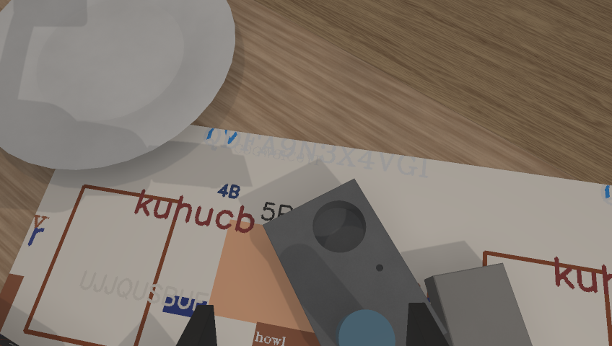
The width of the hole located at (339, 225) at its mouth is 4 cm.
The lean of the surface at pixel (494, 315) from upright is 90°.
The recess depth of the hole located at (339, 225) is 2 cm.
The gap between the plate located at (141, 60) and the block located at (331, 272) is 12 cm.
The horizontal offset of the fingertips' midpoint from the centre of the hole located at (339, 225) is 7 cm.
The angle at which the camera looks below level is 68°.
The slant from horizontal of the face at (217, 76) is 11°.
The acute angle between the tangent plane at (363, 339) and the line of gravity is 90°.
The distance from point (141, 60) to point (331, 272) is 28 cm.
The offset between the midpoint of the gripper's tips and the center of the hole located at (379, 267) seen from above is 6 cm.
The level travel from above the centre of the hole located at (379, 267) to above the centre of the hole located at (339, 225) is 4 cm.
